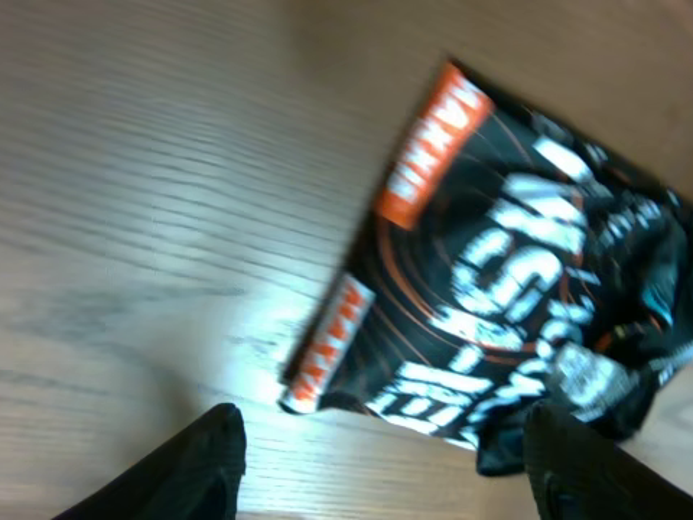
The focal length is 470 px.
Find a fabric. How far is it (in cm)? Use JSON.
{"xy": [537, 283], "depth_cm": 22.2}
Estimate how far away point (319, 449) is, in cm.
29.8
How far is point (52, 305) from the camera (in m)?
0.224
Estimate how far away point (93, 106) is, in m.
0.193
